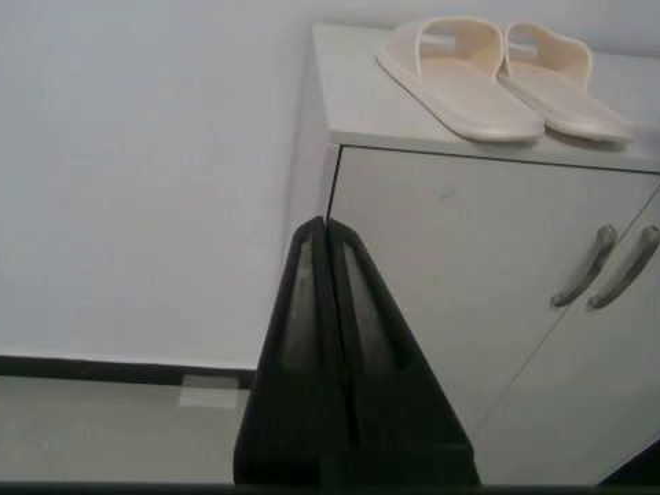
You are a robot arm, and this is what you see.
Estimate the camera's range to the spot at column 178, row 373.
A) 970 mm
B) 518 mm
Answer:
A
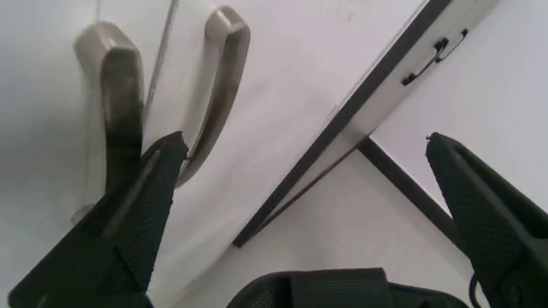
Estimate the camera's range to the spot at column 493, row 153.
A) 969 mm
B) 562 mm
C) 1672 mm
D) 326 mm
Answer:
A
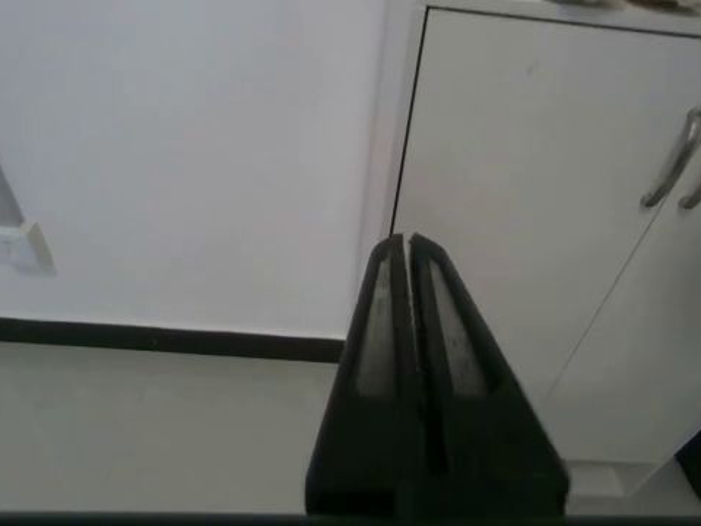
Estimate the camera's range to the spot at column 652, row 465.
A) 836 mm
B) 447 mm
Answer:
A
